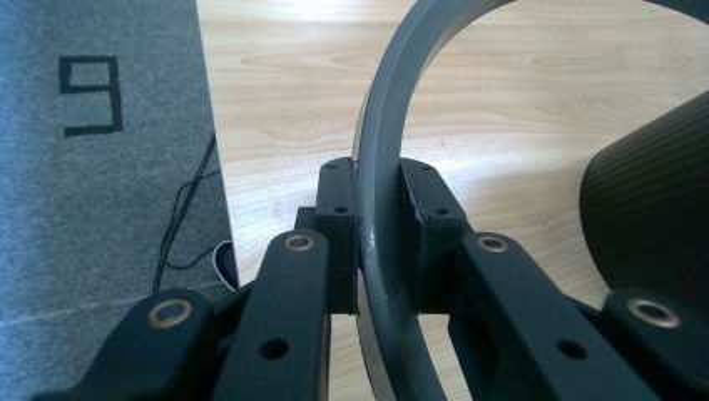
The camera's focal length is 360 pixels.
Question: Depth to the point at (500, 228), please.
Answer: 11.9 inches

Question: What's the z-distance of the point at (592, 192) from the camera?
Answer: 12.7 inches

Question: the depth at the point at (336, 281)?
Answer: 3.4 inches

Question: Is the point at (106, 303) further back in the scene than the point at (457, 385)? Answer yes or no.
Answer: yes

Question: Looking at this photo, what's the depth of the point at (179, 45)?
Answer: 37.9 inches

Question: Find the distance between the point at (27, 241) and the camera.
Answer: 29.0 inches

Question: The point at (592, 192) from the point at (457, 385), distance?
Answer: 8.2 inches

